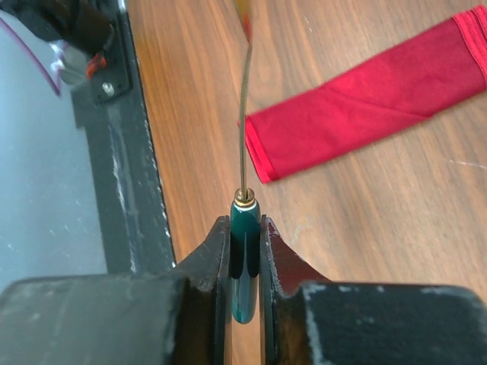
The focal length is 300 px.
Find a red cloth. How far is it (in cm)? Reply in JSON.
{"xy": [435, 70], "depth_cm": 27.0}
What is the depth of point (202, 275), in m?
0.078
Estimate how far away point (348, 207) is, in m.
0.308
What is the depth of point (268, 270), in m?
0.085
